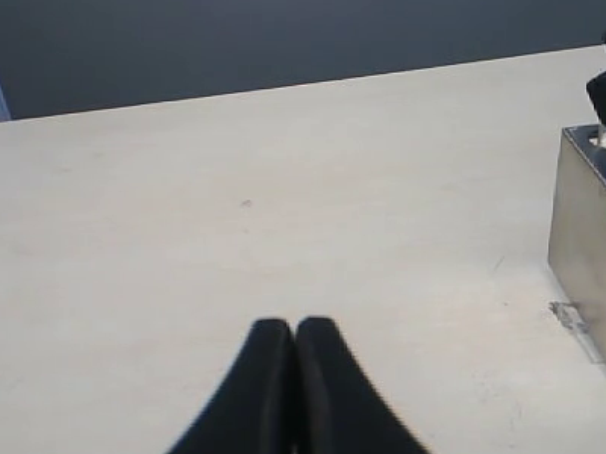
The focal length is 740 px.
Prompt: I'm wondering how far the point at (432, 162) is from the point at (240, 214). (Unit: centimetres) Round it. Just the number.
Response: 15

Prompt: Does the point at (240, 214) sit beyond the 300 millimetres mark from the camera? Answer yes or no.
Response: Yes

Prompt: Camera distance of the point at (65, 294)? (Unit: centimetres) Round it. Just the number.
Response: 47

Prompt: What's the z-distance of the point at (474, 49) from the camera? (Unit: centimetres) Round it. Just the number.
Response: 105

